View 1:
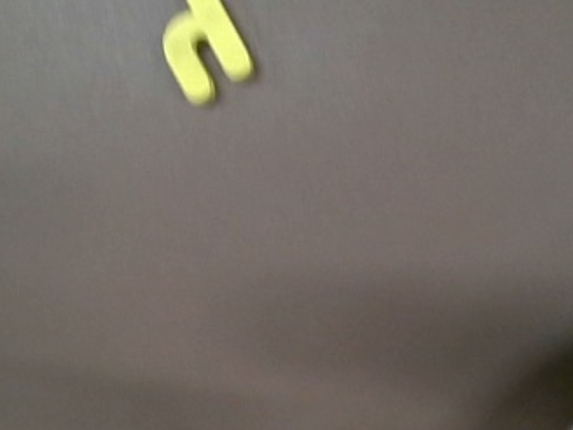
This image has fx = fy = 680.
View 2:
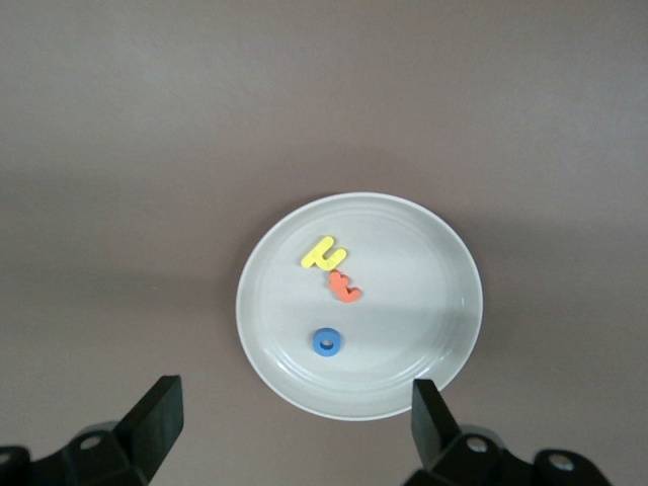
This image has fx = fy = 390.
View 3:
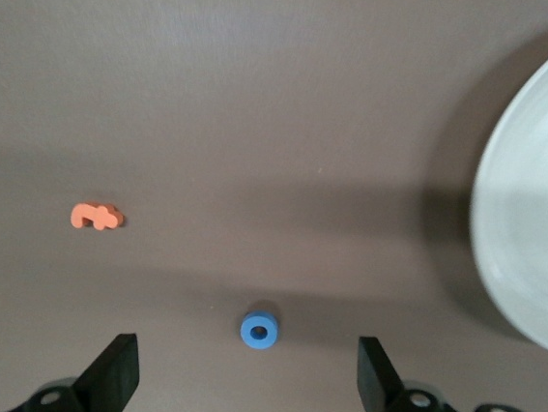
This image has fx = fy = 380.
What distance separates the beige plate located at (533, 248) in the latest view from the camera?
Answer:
Roughly 21.8 centimeters from the viewpoint.
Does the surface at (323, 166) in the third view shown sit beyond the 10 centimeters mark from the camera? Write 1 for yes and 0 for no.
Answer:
1
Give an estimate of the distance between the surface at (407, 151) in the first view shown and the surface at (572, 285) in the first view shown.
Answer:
Somewhere around 6.7 centimeters.
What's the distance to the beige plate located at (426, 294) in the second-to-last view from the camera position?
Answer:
Roughly 32.7 centimeters from the viewpoint.
